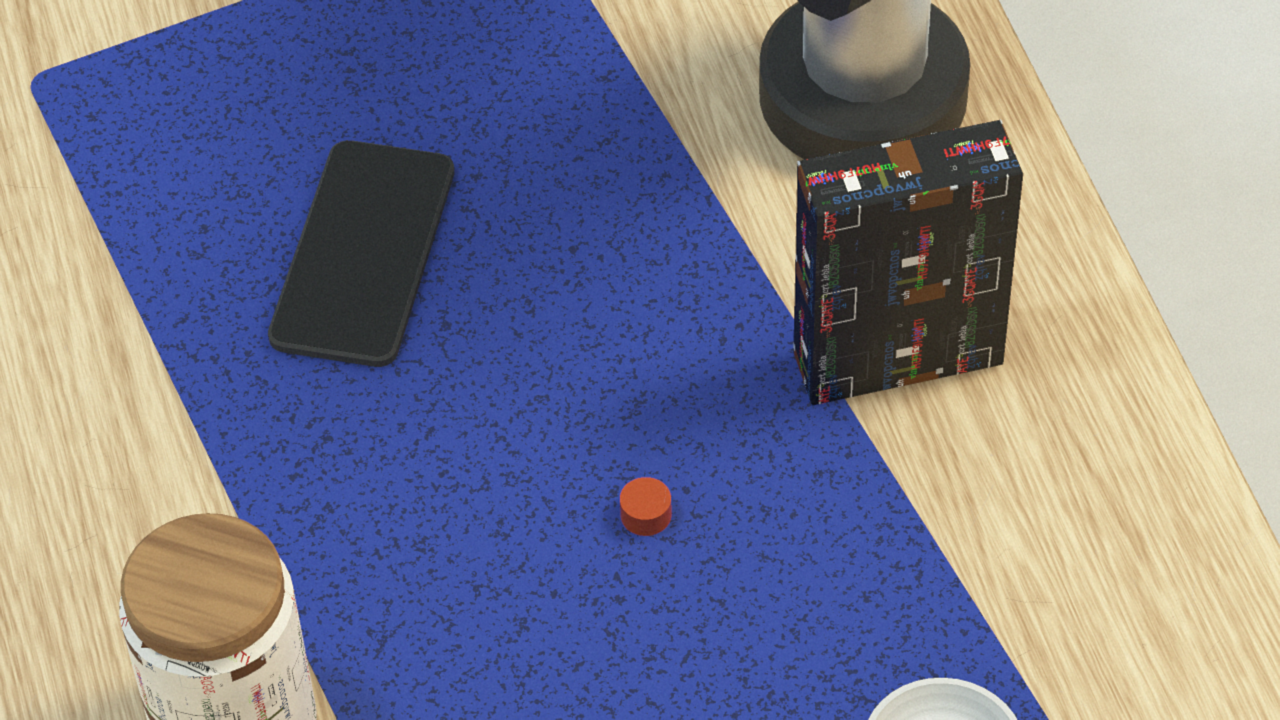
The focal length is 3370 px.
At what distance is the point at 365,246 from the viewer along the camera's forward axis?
1.78m

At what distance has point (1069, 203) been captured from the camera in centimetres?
180.2

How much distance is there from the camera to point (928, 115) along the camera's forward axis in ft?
5.89

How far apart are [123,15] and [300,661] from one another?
496 mm

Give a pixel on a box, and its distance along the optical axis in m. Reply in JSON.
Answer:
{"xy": [904, 260], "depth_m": 1.645}

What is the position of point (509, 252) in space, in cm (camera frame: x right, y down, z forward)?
(-6.9, -5.7, 178.9)

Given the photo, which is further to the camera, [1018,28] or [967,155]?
[1018,28]

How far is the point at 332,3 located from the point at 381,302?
0.22 metres

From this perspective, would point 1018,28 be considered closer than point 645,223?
No

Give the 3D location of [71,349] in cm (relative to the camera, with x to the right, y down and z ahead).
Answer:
(-29.7, -0.5, 175.9)

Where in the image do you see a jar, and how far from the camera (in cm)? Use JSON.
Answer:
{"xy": [214, 624], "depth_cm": 150.0}

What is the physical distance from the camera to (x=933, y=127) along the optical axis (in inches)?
70.86

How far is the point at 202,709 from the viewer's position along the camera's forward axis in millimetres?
1530

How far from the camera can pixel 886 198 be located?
1606 mm

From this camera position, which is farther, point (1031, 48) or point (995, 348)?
point (1031, 48)

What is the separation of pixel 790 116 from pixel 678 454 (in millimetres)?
210

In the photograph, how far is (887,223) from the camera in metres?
1.62

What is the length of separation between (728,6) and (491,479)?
0.35m

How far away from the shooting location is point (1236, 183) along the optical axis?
2.63 m
